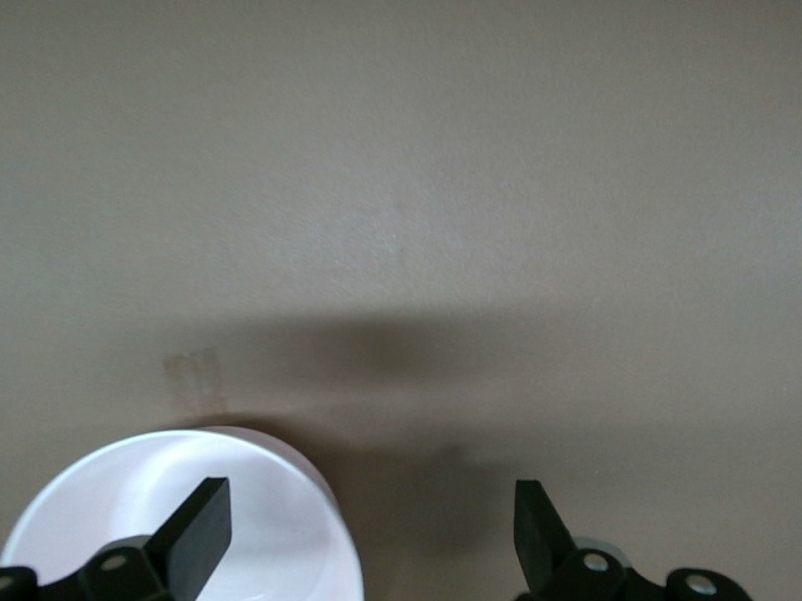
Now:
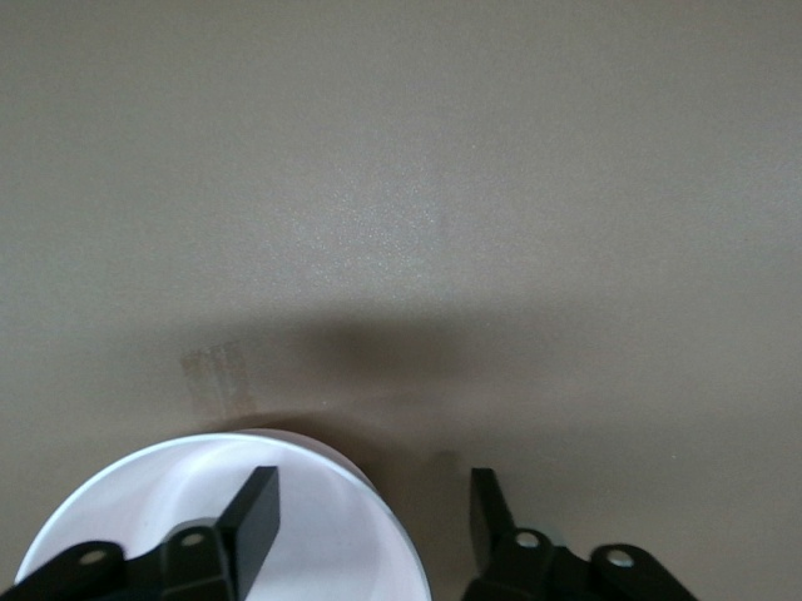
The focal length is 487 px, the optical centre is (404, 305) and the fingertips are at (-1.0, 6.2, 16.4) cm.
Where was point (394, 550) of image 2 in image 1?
[341, 538]
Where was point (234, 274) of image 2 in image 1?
[214, 289]
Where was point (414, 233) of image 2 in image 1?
[375, 261]
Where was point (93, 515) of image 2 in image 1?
[76, 496]
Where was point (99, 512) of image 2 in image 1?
[82, 494]
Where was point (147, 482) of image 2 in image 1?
[125, 470]
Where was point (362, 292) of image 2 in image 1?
[327, 310]
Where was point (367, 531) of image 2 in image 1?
[319, 522]
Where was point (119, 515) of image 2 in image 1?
[99, 497]
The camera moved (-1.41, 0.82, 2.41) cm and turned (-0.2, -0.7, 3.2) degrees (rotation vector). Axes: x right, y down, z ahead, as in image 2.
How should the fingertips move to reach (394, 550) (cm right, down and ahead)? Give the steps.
Same point in image 1: (341, 538)
Lens distortion: small
With the camera's turn undone = (341, 538) rotated by (0.2, 0.7, -3.2) degrees = (360, 539)
Disparity in x = 360 - 394 = -34 px
Pixels from centre = 360 - 404 = -44 px
Depth = (focal length * move right - pixels from centre * move ahead) / disparity = (487 * (-1.41) - (-44) * 2.41) / (-34) = (-686.67 - (-106.04)) / (-34) = -580.63 / (-34) = 17.1 cm
Right of the camera = (x - centre x) * depth / focal length = (394 - 404) * 17.1 / 487 = -0.4 cm
Down from the camera = (y - centre y) * depth / focal length = (550 - 305) * 17.1 / 487 = 8.6 cm
Offset = (right, down, depth) - fingertips = (-0.4, 8.6, 17.1) - (-1.0, 6.2, 16.4) = (0.6, 2.4, 0.7) cm
Between the fingers? no
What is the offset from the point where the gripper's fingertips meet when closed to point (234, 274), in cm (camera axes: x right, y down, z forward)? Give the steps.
Same point in image 1: (214, 289)
Lens distortion: small
With the camera's turn undone = (214, 289) rotated by (0.2, 0.7, -3.2) degrees = (220, 298)
Disparity in y = 298 - 274 = 24 px
Pixels from centre = 298 - 305 = -7 px
Depth = (focal length * move down - pixels from centre * move ahead) / disparity = (487 * 0.82 - (-7) * 2.41) / 24 = (399.34 - (-16.87)) / 24 = 416.21 / 24 = 17.3 cm
Right of the camera = (x - centre x) * depth / focal length = (234 - 404) * 17.3 / 487 = -6.0 cm
Down from the camera = (y - centre y) * depth / focal length = (274 - 305) * 17.3 / 487 = -1.1 cm
Offset = (right, down, depth) - fingertips = (-6.0, -1.1, 17.3) - (-1.0, 6.2, 16.4) = (-5.0, -7.3, 0.9) cm
Between the fingers? no
